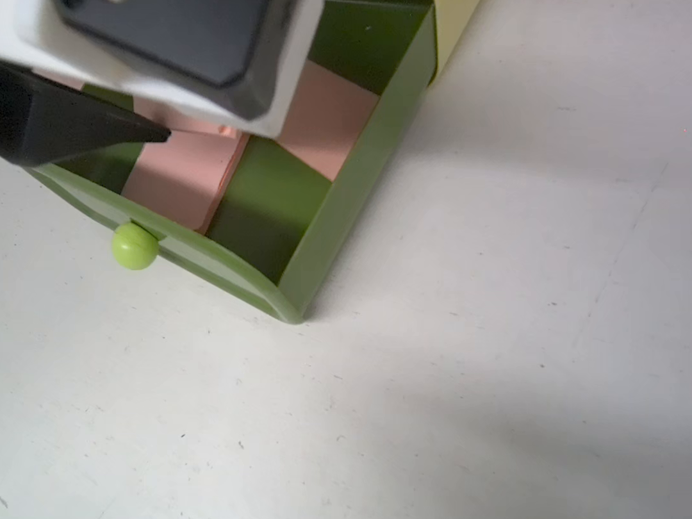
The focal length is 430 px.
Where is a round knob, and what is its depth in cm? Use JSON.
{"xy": [136, 248], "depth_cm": 22.0}
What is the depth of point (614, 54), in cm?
21.2
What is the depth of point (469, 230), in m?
0.207
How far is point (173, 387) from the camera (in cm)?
23.5
